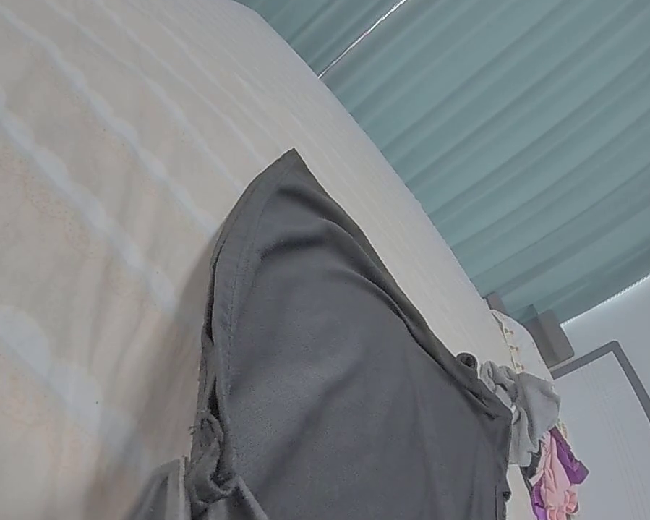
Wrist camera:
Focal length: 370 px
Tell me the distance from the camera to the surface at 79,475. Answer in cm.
Roughly 10.1 cm.
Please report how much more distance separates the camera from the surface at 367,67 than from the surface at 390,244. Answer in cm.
Roughly 91.4 cm.
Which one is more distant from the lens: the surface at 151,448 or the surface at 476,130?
The surface at 476,130.
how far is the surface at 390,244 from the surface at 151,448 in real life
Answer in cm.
Roughly 56.7 cm.
